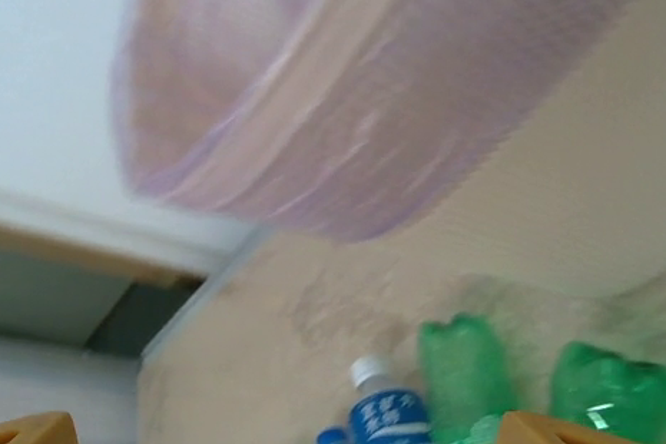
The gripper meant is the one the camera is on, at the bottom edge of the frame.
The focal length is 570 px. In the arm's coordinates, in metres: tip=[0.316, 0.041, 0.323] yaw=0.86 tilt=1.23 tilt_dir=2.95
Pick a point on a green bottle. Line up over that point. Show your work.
Green bottle: pixel (610, 394)
Where the gripper would land: right of the picture
Gap right in the picture ≈ -0.069 m
Gap up in the picture ≈ 0.053 m
Picture right, in the arm's axes = (cos(yaw), sin(yaw)) = (cos(0.86), sin(0.86)) = (0.652, 0.758)
Picture up, in the arm's axes = (-sin(yaw), cos(yaw)) = (-0.758, 0.652)
Move = gap right × picture right + gap up × picture up = -0.069 × (0.652, 0.758) + 0.053 × (-0.758, 0.652) = (-0.085, -0.018) m
New position = tip + move = (0.316, 0.041) + (-0.085, -0.018) = (0.231, 0.023) m
Length of the move = √((-0.085)² + (-0.018)²) = 0.087 m
Lined up already (within 0.02 m)? 0.087 ≥ 0.02, so no
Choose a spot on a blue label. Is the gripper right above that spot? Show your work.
Blue label: pixel (388, 420)
Where the gripper would land: right of the picture
Gap right in the picture ≈ -0.230 m
Gap up in the picture ≈ 0.062 m
Picture right, in the arm's axes = (cos(yaw), sin(yaw)) = (cos(0.86), sin(0.86)) = (0.652, 0.758)
Picture up, in the arm's axes = (-sin(yaw), cos(yaw)) = (-0.758, 0.652)
Move = gap right × picture right + gap up × picture up = -0.230 × (0.652, 0.758) + 0.062 × (-0.758, 0.652) = (-0.197, -0.134) m
New position = tip + move = (0.316, 0.041) + (-0.197, -0.134) = (0.119, -0.093) m
Length of the move = √((-0.197)² + (-0.134)²) = 0.238 m
Lined up (within 0.02 m)? 0.238 ≥ 0.02, so no
